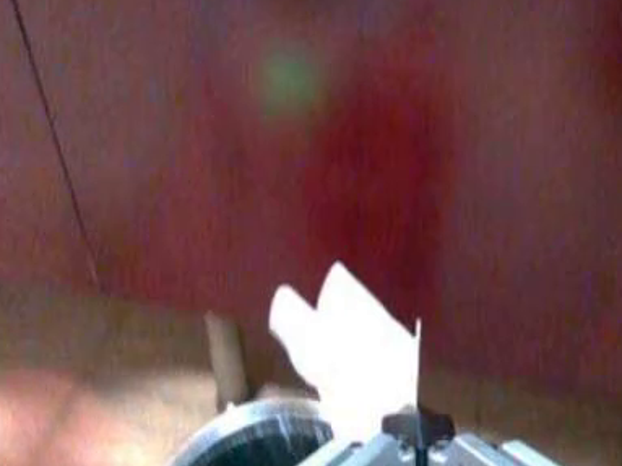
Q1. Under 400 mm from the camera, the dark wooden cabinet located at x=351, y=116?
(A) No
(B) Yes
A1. A

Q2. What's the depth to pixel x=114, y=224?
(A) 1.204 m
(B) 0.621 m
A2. B

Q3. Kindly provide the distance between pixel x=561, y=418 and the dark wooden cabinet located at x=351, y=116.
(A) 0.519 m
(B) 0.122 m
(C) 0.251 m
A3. A

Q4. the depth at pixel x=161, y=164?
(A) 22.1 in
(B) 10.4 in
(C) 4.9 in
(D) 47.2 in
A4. A

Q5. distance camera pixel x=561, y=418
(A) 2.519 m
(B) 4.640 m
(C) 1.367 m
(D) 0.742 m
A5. D

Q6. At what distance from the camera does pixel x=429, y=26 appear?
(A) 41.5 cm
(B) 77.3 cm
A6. A

